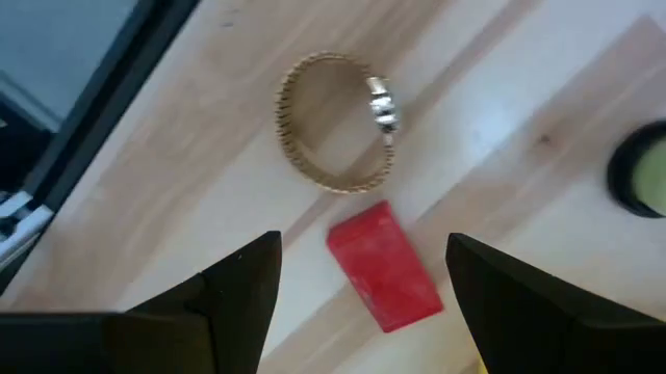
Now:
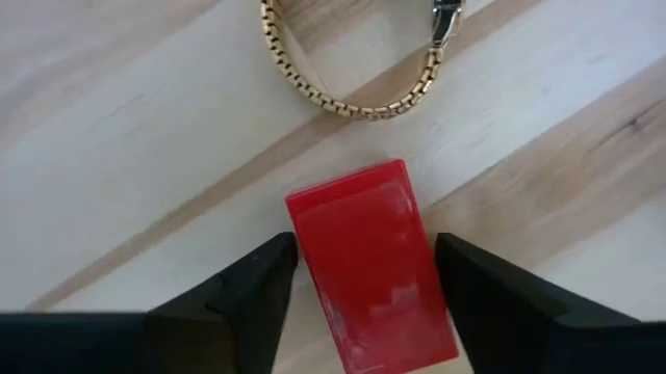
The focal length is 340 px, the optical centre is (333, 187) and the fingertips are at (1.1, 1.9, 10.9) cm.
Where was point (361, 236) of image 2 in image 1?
[371, 255]
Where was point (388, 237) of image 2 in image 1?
[389, 251]
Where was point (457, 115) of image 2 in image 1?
[418, 166]
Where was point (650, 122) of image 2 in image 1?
[557, 135]
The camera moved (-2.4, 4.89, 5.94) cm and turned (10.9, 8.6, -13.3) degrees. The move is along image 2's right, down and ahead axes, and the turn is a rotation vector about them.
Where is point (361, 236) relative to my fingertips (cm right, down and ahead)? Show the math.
In image 1: (371, 255)
Lens distortion: small
With the camera's turn undone = (371, 255) rotated by (-10.9, -8.6, 13.3) degrees = (295, 327)
Parallax in y = 327 − 236 = 91 px
Pixels from centre = 327 − 187 = 140 px
Depth = (focal length × move down − pixels from centre × move ahead) / parallax = (340 × 4.89 − 140 × 5.94) / 91 = (1662.6 − 831.6) / 91 = 831 / 91 = 9.1 cm
Right of the camera = (x − centre x) × depth / focal length = (361 − 333) × 9.1 / 340 = 0.7 cm
Down from the camera = (y − centre y) × depth / focal length = (236 − 187) × 9.1 / 340 = 1.3 cm
Offset = (right, down, depth) − fingertips = (0.7, 1.3, 9.1) − (1.1, 1.9, 10.9) = (-0.4, -0.6, -1.8) cm
Between the fingers? maybe
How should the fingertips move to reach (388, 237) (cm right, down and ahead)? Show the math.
In image 1: (389, 251)
Lens distortion: small
With the camera's turn undone = (389, 251) rotated by (-10.9, -8.6, 13.3) degrees = (315, 326)
Parallax in y = 326 − 237 = 89 px
Pixels from centre = 326 − 187 = 139 px
Depth = (focal length × move down − pixels from centre × move ahead) / parallax = (340 × 4.89 − 139 × 5.94) / 89 = (1662.6 − 825.66) / 89 = 836.94 / 89 = 9.4 cm
Right of the camera = (x − centre x) × depth / focal length = (388 − 333) × 9.4 / 340 = 1.5 cm
Down from the camera = (y − centre y) × depth / focal length = (237 − 187) × 9.4 / 340 = 1.4 cm
Offset = (right, down, depth) − fingertips = (1.5, 1.4, 9.4) − (1.1, 1.9, 10.9) = (0.4, -0.5, -1.5) cm
Between the fingers? yes
